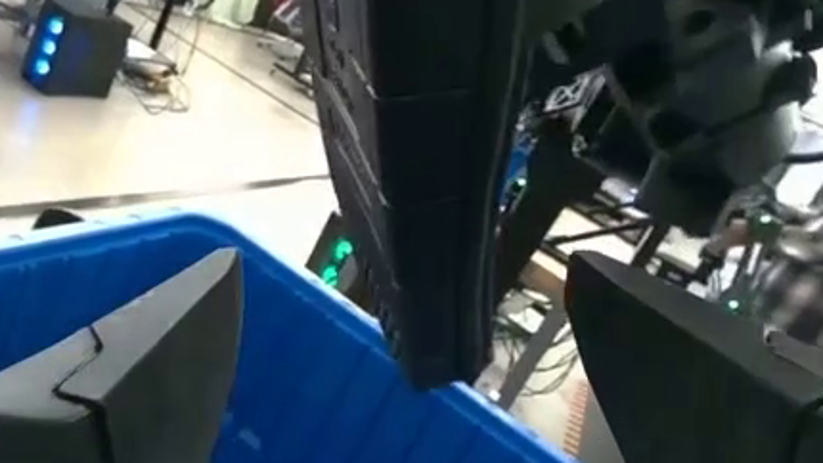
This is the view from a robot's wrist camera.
[INFO] lateral move to align with the bin at x=343, y=444 (metres): left 0.025
[INFO] the bin at x=343, y=444 depth along approach from the gripper tips (metres): 0.276
[INFO] the bin at x=343, y=444 above/below tool axis (wrist cam) (metres): down 0.298
